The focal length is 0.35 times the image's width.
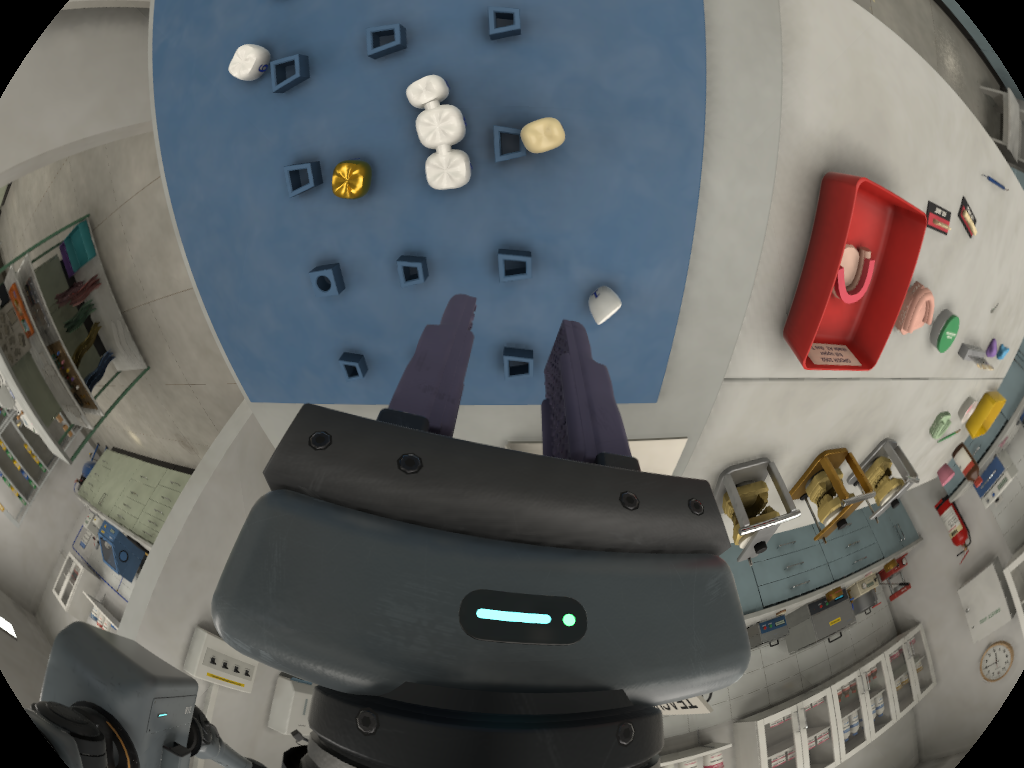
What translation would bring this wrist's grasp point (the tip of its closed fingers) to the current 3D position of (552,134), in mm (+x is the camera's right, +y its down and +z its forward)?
(20, -103, -8)

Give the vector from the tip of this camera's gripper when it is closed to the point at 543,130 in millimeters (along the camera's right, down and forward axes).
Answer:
(15, -106, -7)

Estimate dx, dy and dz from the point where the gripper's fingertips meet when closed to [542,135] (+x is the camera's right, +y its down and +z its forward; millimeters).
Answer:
(15, -104, -5)

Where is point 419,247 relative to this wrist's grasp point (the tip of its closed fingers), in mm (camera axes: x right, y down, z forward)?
(-63, -72, 71)

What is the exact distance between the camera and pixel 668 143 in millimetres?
170

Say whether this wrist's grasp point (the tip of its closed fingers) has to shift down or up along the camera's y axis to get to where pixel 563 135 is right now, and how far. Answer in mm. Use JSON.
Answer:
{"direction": "up", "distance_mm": 104}

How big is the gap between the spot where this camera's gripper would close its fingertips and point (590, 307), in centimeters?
10.3

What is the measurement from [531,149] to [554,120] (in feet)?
0.065

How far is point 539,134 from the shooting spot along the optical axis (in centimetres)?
14.6

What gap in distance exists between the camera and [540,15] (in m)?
0.124

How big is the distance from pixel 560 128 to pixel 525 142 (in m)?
0.019

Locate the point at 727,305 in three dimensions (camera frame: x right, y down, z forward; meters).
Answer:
(0.175, -0.064, 0.246)

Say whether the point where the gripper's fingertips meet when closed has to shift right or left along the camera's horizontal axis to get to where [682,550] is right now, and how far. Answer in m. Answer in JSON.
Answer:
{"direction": "right", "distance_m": 0.034}

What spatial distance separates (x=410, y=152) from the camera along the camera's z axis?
0.597 feet

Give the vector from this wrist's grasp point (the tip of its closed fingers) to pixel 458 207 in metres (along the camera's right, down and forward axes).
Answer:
(-0.035, -0.092, 0.054)

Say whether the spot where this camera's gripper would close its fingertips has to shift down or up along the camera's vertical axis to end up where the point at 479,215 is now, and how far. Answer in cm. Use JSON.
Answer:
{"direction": "up", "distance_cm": 8.7}

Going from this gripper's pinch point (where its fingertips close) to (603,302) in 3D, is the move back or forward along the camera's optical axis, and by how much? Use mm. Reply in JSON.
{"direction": "forward", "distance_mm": 73}

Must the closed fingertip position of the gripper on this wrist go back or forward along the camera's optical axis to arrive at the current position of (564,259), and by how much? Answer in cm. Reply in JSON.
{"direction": "forward", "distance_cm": 7.4}

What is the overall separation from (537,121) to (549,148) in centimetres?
1.6

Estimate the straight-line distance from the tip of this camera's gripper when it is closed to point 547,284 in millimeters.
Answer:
102
